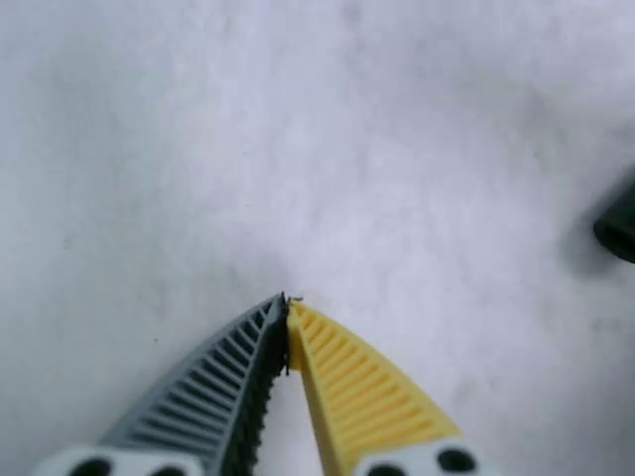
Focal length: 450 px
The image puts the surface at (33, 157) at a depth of 15.2cm.
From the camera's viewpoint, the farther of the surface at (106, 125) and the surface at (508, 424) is the surface at (106, 125).
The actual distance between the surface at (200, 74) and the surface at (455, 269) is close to 10.5cm.
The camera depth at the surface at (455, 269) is 13.6cm.
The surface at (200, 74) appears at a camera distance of 15.1cm.
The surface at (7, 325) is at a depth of 14.5cm.
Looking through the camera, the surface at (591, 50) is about 14.1cm away.
